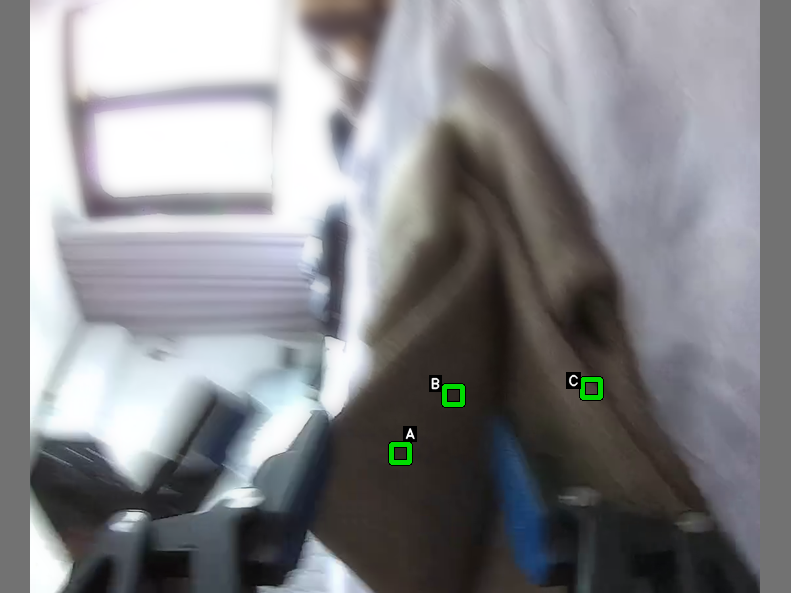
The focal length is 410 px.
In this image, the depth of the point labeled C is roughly 97 mm.
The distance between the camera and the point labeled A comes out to 124 mm.
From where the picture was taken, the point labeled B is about 127 mm away.
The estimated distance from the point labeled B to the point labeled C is 46 mm.
